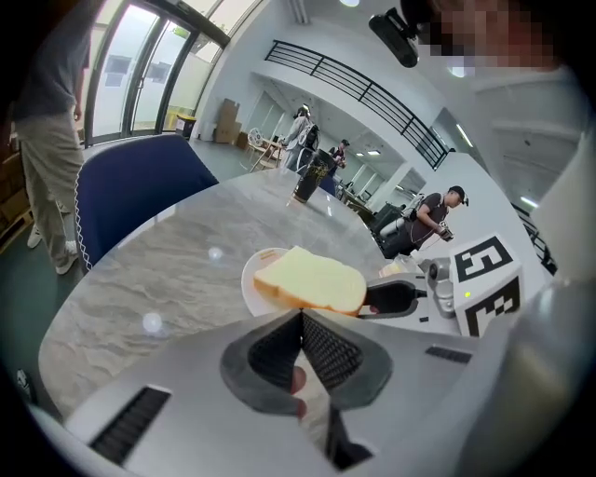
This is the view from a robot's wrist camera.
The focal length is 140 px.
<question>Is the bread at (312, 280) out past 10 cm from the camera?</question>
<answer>Yes</answer>
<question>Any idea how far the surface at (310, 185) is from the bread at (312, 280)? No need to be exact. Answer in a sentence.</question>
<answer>The estimated distance from the bread at (312, 280) to the surface at (310, 185) is 39 cm.</answer>
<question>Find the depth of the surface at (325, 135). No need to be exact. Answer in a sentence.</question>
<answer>From the lens, the surface at (325, 135) is about 485 cm away.</answer>
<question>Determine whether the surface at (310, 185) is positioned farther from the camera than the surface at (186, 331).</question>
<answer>Yes</answer>
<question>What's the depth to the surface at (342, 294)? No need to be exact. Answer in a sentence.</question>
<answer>The image puts the surface at (342, 294) at a depth of 15 cm.</answer>
